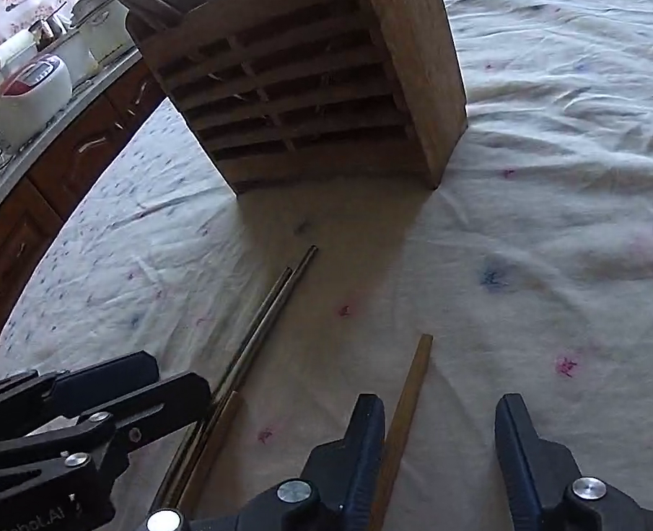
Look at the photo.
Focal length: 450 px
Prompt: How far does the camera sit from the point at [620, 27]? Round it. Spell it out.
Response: Twenty-four centimetres.

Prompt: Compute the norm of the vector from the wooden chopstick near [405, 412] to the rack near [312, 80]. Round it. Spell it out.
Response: Fourteen centimetres.

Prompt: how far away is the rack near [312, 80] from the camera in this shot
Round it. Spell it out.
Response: Eighteen centimetres.

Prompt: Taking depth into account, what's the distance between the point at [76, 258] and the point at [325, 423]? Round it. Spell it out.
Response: Thirty-one centimetres.

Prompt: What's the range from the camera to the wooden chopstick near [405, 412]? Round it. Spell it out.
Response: Thirteen centimetres.

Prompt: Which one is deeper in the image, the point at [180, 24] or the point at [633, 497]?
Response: The point at [180, 24].

